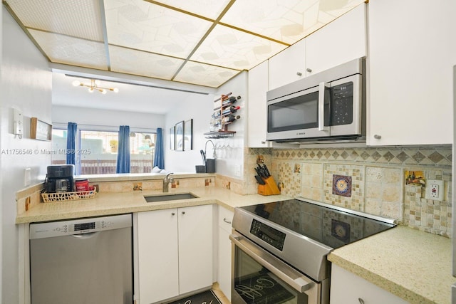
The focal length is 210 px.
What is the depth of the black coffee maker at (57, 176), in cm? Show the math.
Endpoints: (44, 179), (74, 179)
True span ≈ 24.5 cm
Span in the image = 74 − 44 = 30 px
Distance = focal length × true span / span in the image = 210 × 24.5 / 30 = 171.5 cm
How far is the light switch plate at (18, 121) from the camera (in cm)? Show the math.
Endpoints: (18, 109), (18, 136)
True span ≈ 16.0 cm
Span in the image = 136 − 109 = 27 px
Distance = focal length × true span / span in the image = 210 × 16.0 / 27 = 124.4 cm
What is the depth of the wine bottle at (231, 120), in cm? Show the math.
Endpoints: (221, 121), (240, 116)
True span ≈ 20.3 cm
Span in the image = √((240 − 221)² + (121 − 116)²) = 20 px
Distance = focal length × true span / span in the image = 210 × 20.3 / 20 = 213.2 cm
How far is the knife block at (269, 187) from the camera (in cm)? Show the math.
Endpoints: (257, 191), (280, 191)
True span ≈ 21.5 cm
Span in the image = 280 − 257 = 23 px
Distance = focal length × true span / span in the image = 210 × 21.5 / 23 = 196.3 cm
